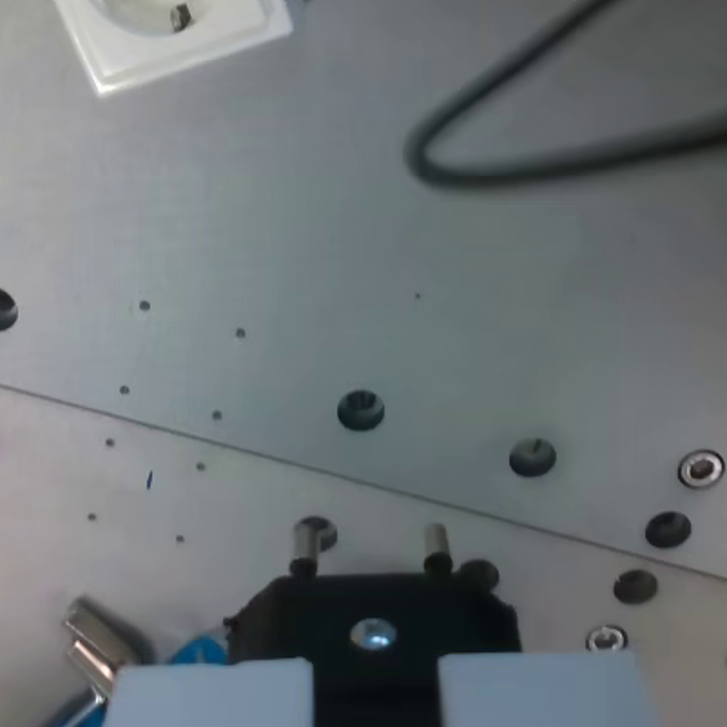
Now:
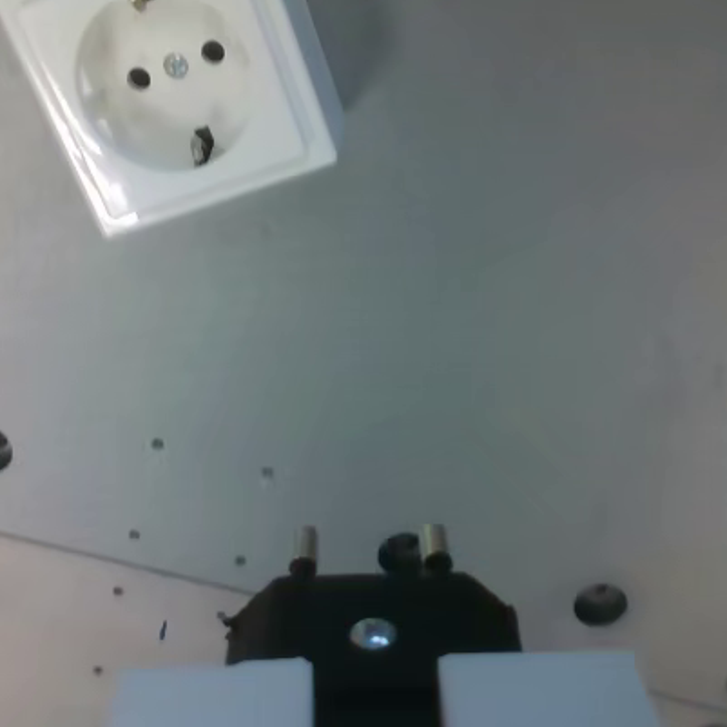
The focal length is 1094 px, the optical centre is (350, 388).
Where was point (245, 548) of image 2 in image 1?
[221, 403]
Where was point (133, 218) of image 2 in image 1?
[120, 80]
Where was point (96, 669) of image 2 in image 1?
[91, 516]
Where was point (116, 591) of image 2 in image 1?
[108, 443]
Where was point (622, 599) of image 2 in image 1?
[553, 455]
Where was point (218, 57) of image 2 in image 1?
out of view
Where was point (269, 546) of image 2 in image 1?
[241, 402]
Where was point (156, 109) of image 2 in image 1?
out of view
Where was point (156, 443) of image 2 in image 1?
[143, 304]
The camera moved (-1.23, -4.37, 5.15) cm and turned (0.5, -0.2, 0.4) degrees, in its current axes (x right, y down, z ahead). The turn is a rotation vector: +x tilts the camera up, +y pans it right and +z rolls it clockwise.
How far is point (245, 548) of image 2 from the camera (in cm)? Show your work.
Match in image 1: (221, 403)
Lens distortion: small
Corrected for the turn = (221, 403) rotated by (-0.5, 0.2, -0.4) degrees = (225, 413)
Disparity in y = 413 - 548 = -135 px
Pixels from centre = 413 - 388 = 25 px
Depth = (focal length * move down - pixels from centre * move ahead) / disparity = (1094 * (-4.37) - 25 * 5.15) / (-135) = (-4780.78 - 128.75) / (-135) = -4909.53 / (-135) = 36.4 cm
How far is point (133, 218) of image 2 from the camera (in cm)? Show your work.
Match in image 1: (120, 80)
Lens distortion: small
Corrected for the turn = (120, 80) rotated by (-0.5, 0.2, -0.4) degrees = (122, 92)
Disparity in y = 92 - 218 = -126 px
Pixels from centre = 92 - 388 = -296 px
Depth = (focal length * move down - pixels from centre * move ahead) / disparity = (1094 * (-4.37) - (-296) * 5.15) / (-126) = (-4780.78 - (-1524.4)) / (-126) = -3256.38 / (-126) = 25.8 cm
